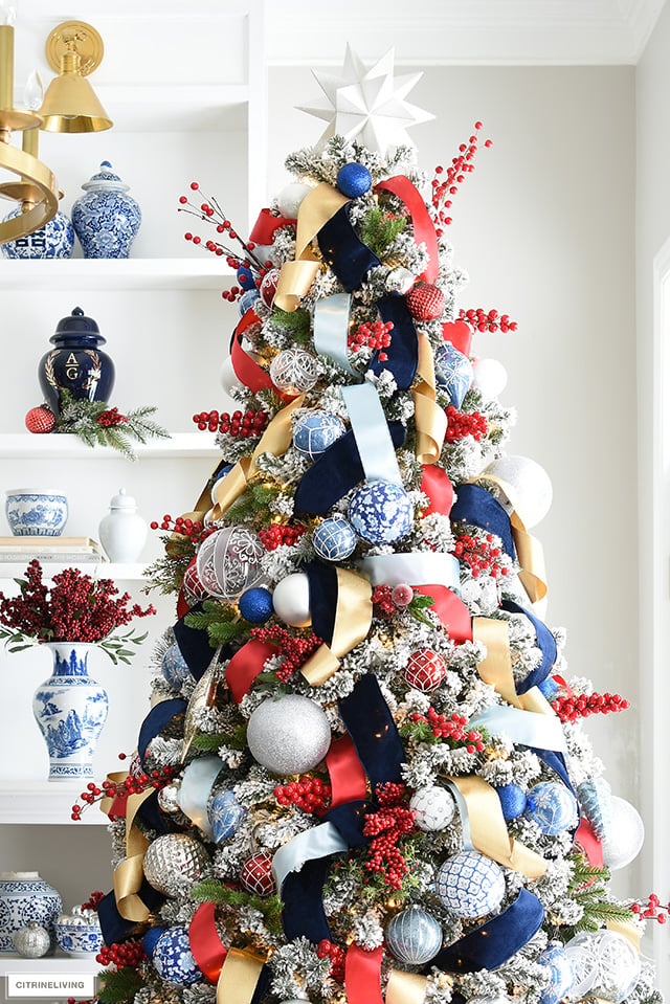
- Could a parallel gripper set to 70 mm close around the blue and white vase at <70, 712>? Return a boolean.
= false
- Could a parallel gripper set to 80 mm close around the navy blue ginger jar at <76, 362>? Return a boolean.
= false
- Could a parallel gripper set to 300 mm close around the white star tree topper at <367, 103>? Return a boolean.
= true
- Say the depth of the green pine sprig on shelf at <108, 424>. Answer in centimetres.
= 377.4
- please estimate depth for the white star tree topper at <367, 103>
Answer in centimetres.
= 269.0
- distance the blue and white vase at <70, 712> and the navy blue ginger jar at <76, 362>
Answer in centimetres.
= 79.3
